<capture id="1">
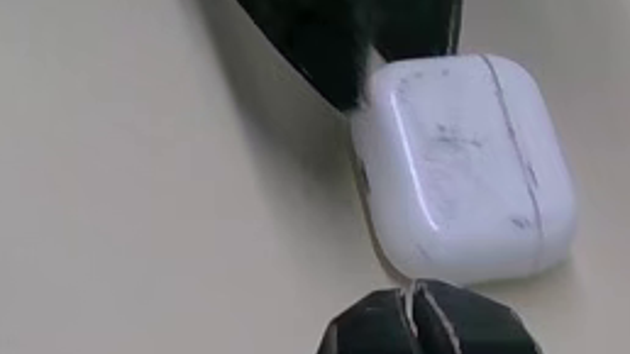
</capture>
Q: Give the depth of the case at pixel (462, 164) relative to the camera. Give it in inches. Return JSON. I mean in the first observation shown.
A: {"result_in": 7.9}
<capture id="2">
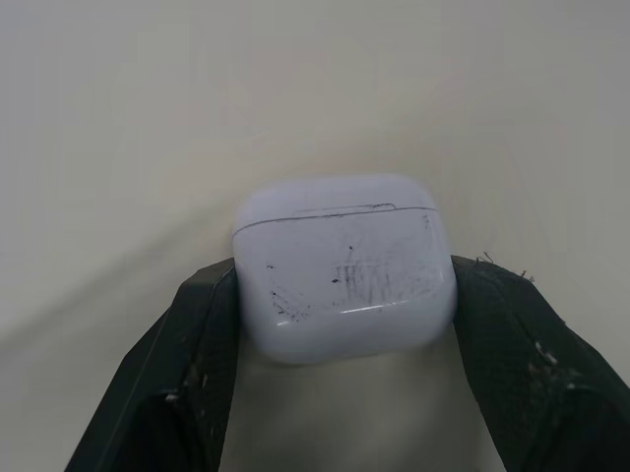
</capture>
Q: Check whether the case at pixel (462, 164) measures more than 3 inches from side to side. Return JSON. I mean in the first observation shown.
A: {"result": false}
